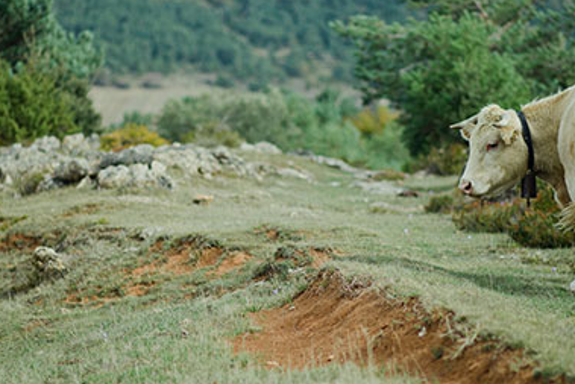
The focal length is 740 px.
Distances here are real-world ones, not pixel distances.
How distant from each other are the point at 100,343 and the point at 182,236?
539 cm

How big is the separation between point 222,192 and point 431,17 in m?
26.7

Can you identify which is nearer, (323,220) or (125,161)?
(323,220)

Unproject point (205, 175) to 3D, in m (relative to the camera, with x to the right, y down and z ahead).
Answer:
(-2.56, -0.52, 23.14)

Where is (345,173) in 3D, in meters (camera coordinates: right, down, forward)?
(2.69, -0.85, 34.38)

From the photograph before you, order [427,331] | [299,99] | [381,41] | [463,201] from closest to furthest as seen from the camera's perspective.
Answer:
[427,331] → [463,201] → [381,41] → [299,99]

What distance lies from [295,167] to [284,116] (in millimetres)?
32833

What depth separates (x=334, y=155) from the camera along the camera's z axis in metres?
58.5

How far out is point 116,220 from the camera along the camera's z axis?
15.8m

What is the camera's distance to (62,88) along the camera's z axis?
36836 mm

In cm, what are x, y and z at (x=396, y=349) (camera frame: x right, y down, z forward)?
(88, 128, 593)

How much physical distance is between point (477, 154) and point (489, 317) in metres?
3.96

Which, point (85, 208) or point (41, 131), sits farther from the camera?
point (41, 131)

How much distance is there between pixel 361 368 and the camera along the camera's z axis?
18.6 feet

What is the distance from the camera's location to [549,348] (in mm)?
5002

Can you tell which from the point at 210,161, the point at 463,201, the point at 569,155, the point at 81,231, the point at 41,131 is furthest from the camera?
the point at 41,131

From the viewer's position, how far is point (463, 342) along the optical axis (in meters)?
5.46

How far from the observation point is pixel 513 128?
9.17m

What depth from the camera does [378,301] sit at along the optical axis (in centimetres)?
702

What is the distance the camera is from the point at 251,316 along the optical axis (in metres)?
8.22

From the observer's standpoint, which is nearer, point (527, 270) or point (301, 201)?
point (527, 270)

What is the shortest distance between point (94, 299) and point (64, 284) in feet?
3.06

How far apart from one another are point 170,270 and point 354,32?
36.9 meters
